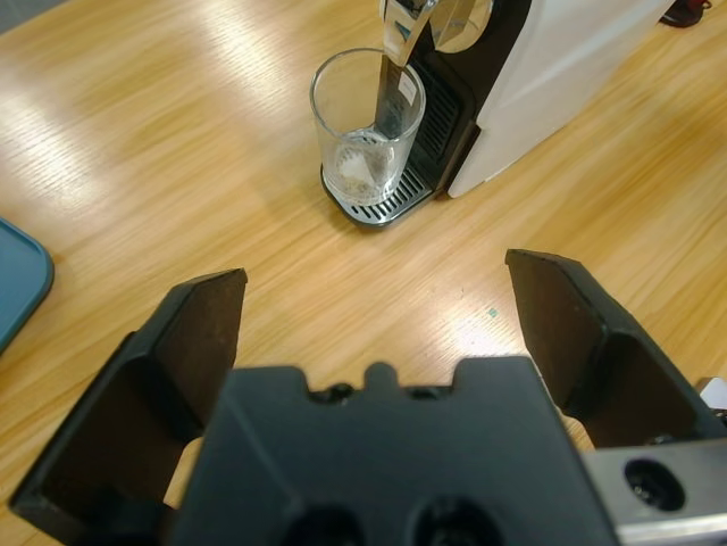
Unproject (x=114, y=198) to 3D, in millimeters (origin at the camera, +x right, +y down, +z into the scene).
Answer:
(-223, -84, 291)

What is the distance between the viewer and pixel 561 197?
33.5 cm

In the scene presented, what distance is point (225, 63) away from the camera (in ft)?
1.096

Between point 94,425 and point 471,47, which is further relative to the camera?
point 471,47

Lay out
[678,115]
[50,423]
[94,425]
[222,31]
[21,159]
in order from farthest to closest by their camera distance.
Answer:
[678,115], [222,31], [21,159], [50,423], [94,425]

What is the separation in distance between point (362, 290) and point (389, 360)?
6.3cm

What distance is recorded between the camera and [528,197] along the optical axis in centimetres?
33.1

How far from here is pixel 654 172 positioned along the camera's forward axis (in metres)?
0.353

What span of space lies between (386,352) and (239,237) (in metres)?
0.162

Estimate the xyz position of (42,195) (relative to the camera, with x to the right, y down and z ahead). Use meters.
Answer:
(-0.285, -0.087, 0.286)

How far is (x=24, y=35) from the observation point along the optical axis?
32.1cm

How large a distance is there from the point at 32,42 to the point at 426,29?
415mm

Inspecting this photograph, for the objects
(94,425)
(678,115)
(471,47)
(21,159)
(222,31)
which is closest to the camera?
(94,425)

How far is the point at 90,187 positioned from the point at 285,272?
0.187 m

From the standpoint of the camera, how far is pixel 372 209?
0.932 feet

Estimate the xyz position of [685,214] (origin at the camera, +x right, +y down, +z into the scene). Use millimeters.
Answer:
(327, -84, 344)

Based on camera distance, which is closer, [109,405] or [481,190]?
[109,405]

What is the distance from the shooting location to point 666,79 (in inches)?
15.25

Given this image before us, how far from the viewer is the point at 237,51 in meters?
0.338

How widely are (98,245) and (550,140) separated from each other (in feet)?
1.433

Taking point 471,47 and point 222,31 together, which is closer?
point 471,47

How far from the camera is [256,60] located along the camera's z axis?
33.8cm

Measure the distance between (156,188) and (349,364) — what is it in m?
0.230
